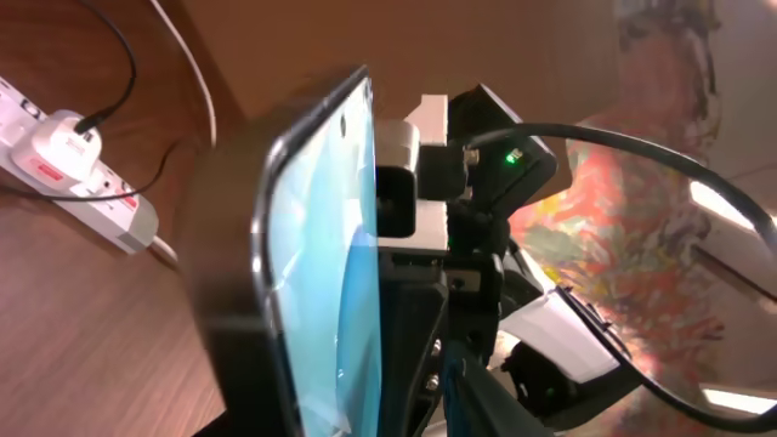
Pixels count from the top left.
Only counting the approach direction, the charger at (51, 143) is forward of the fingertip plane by 9.5 in.
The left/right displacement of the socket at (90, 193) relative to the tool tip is 11.3 in to the left.
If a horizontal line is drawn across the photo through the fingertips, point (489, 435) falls below it.
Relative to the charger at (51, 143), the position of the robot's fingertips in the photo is lower.
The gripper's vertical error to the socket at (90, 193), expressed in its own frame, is 2.7 in down.
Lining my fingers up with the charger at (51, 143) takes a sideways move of 10.9 in to the left.
